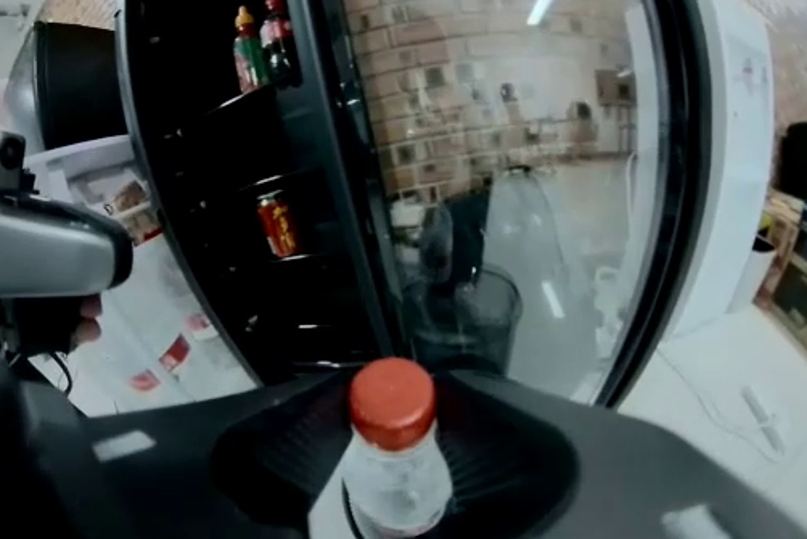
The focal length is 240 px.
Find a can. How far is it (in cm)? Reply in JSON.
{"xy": [272, 208], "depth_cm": 38.2}
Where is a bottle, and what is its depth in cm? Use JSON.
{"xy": [251, 68], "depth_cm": 29.1}
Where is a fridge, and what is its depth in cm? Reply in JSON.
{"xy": [444, 152], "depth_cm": 60.7}
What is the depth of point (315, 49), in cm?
15.6
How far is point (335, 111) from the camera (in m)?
0.182
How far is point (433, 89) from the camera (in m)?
0.535
